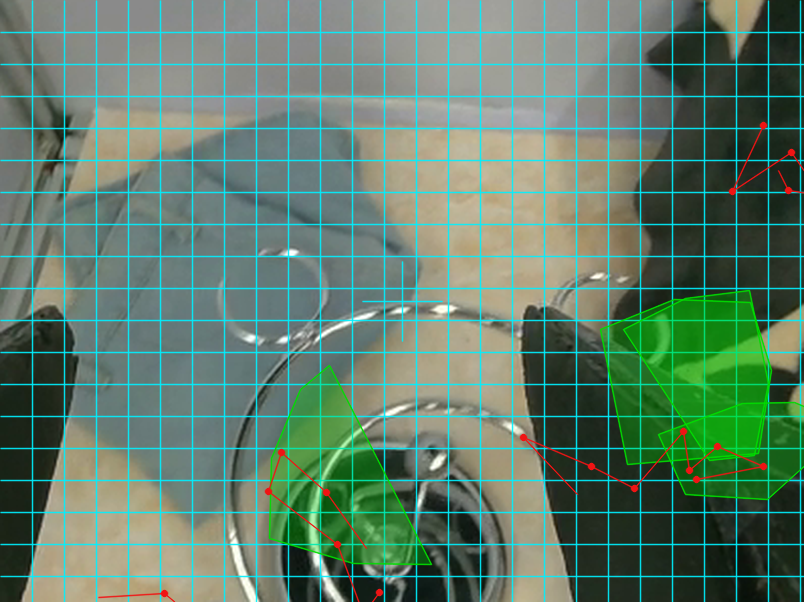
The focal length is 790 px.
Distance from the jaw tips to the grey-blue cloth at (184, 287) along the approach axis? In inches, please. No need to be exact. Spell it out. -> Ten inches.
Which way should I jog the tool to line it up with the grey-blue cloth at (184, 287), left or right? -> Left.
